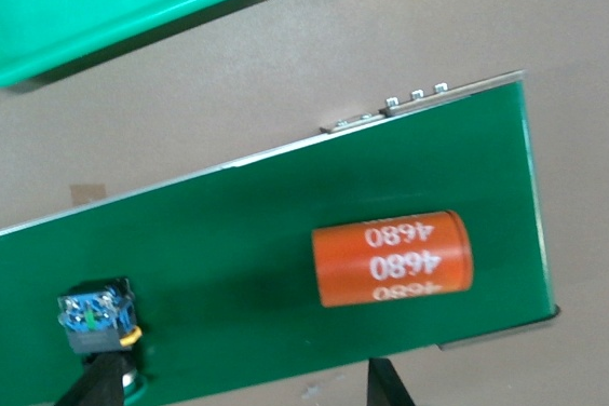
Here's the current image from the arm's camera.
Along the approach axis, how far is the orange cylinder ahead of the jaws in mm? A rough figure will do. Spell it out. Answer: Fifty-nine millimetres.
Along the approach axis, how far is the green tray near (213, 248) ahead of the jaws in mm? A rough figure will do. Spell it out. Answer: One hundred five millimetres.
In image terms, is the orange cylinder left of the end effector? Reply YES or NO. Answer: NO.
wrist camera: gripper needs up or down to point at the orange cylinder? Answer: Up.
The green tray near (213, 248) sideways from the fingers: how far in mm? A rough figure will do. Spell it out. Answer: Twenty-eight millimetres left.
In the picture from the camera on the wrist, what's the up/down difference between the green tray near (213, 248) and the gripper's direction line in mm? A rough figure will do. Spell it out. Answer: Twenty-seven millimetres up.
